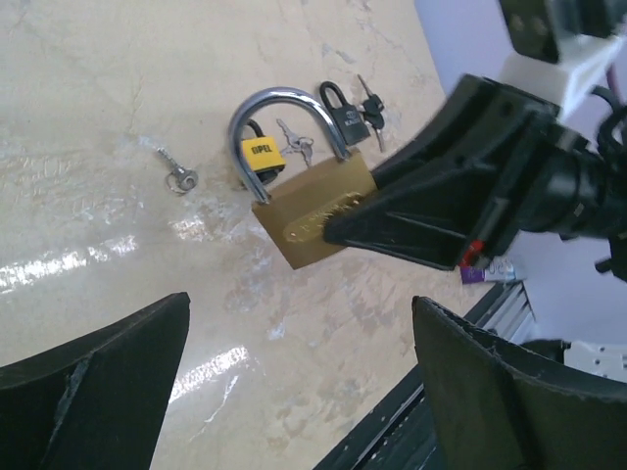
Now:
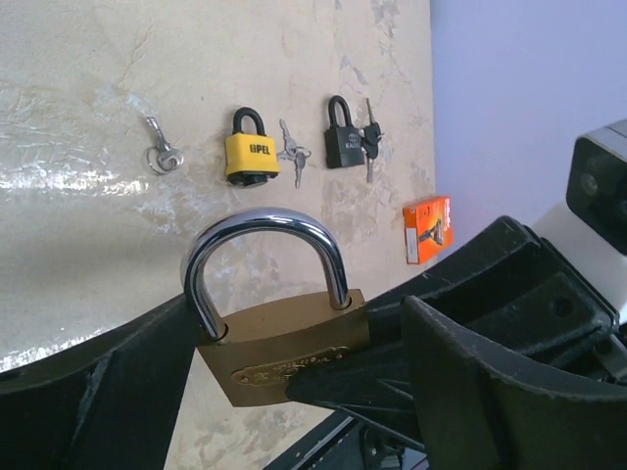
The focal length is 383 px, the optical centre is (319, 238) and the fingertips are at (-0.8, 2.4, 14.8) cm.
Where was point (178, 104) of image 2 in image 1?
[182, 132]
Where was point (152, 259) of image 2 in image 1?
[195, 266]
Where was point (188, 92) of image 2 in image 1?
[187, 120]
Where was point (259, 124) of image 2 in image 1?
[256, 128]
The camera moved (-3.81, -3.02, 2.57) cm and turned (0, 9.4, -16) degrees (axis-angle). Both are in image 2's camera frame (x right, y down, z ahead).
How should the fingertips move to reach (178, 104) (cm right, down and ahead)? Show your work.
In image 1: (182, 132)
Lens distortion: small
Corrected for the turn = (182, 132) rotated by (0, -9.4, 16) degrees = (145, 80)
Shift in x = 145 - 178 = -33 px
Pixels from centre = 145 - 319 = -174 px
Depth = (focal length * move right - pixels from centre * move ahead) / shift = (383 * (-3.81) - (-174) * 2.57) / (-33) = (-1459.23 - (-447.18)) / (-33) = -1012.05 / (-33) = 30.7 cm
Right of the camera: about -11.4 cm
Down from the camera: about -10.8 cm
From the fingertips = (right, down, depth) - fingertips = (-11.4, -10.8, 30.7) - (-0.8, 2.4, 14.8) = (-10.6, -13.2, 15.9) cm
Between the fingers? no
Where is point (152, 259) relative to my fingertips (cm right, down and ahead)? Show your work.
In image 1: (195, 266)
Lens distortion: small
Corrected for the turn = (195, 266) rotated by (0, -9.4, 16) degrees = (119, 221)
Shift in y = 221 - 259 = -38 px
Pixels from centre = 221 - 238 = -17 px
Depth = (focal length * move down - pixels from centre * move ahead) / shift = (383 * (-3.02) - (-17) * 2.57) / (-38) = (-1156.66 - (-43.69)) / (-38) = -1112.97 / (-38) = 29.3 cm
Right of the camera: about -12.9 cm
Down from the camera: about 1.7 cm
From the fingertips = (right, down, depth) - fingertips = (-12.9, 1.7, 29.3) - (-0.8, 2.4, 14.8) = (-12.1, -0.7, 14.5) cm
Between the fingers? no
